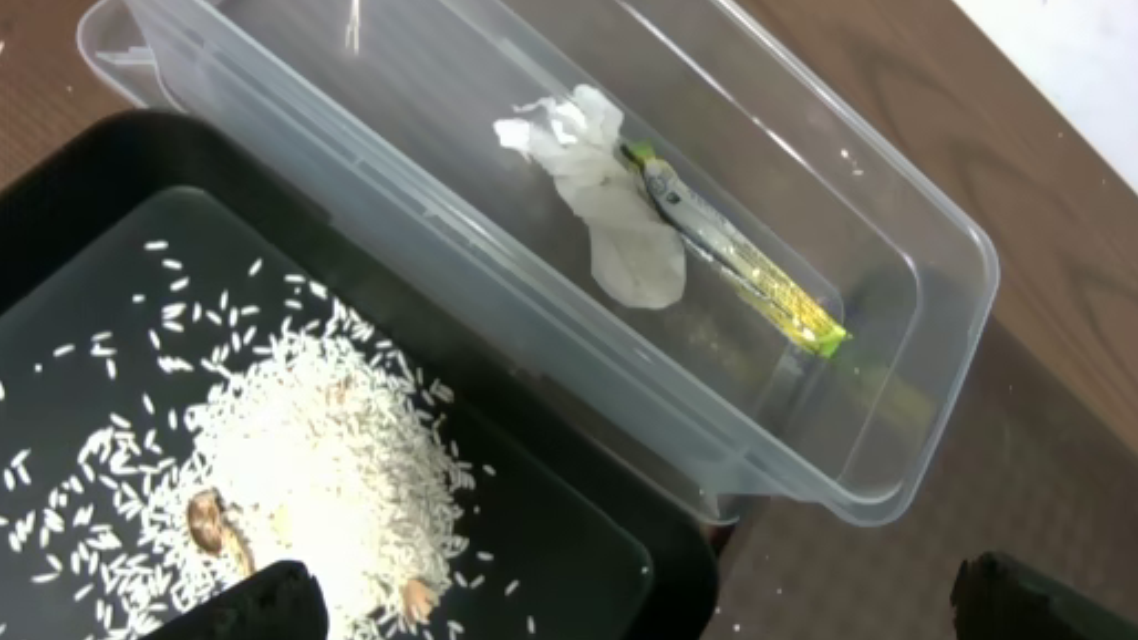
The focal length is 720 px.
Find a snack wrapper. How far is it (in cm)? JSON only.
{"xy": [740, 275], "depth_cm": 31.3}
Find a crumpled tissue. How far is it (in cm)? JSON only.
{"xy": [594, 187], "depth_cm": 29.8}
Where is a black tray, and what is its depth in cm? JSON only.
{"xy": [54, 231], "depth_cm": 24.2}
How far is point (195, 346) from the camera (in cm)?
26.1
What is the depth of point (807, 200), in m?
0.33
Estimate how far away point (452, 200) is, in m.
0.20
